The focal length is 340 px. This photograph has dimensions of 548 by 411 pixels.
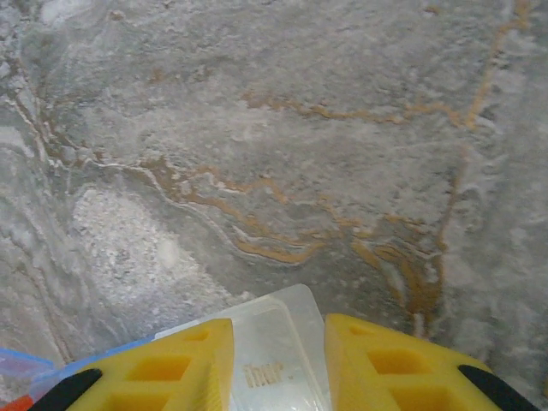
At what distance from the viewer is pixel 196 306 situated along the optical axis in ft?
0.44

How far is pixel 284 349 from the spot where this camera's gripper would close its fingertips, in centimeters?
2.5

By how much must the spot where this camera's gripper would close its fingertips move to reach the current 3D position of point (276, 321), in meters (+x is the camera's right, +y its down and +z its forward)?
(-0.001, 0.005, 0.022)

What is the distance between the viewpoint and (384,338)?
7.5 cm

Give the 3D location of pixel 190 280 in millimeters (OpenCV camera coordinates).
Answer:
(-34, 30, 135)

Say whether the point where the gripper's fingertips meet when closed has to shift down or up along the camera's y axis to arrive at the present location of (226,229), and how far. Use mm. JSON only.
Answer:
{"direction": "up", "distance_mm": 26}

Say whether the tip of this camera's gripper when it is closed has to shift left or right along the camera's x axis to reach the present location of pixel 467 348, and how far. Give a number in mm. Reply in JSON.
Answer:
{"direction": "right", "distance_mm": 52}

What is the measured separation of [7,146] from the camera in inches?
7.57

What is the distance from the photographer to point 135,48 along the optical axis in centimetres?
14.4

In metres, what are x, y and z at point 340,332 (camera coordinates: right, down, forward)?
(0.015, 0.030, 0.078)

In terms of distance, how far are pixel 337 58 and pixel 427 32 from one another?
1.03 inches

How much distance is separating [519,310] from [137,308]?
0.464ft

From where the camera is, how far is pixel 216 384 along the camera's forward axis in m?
0.07

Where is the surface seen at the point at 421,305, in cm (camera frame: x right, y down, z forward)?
(4.3, 2.9, 9.7)

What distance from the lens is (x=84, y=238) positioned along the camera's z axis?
16.4 centimetres

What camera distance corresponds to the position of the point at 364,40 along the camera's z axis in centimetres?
10.1

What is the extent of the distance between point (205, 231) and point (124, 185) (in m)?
0.05

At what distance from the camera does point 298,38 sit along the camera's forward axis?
0.11 meters

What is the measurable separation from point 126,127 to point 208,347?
113mm

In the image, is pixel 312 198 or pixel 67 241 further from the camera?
pixel 67 241

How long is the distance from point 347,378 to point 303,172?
0.06 meters

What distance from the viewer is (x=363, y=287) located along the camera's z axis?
10.4cm

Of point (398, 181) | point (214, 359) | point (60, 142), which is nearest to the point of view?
point (214, 359)

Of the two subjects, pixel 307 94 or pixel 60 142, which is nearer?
pixel 307 94

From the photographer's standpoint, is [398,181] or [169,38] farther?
[169,38]

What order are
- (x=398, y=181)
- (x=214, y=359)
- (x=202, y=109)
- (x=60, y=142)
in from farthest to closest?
(x=60, y=142), (x=202, y=109), (x=398, y=181), (x=214, y=359)
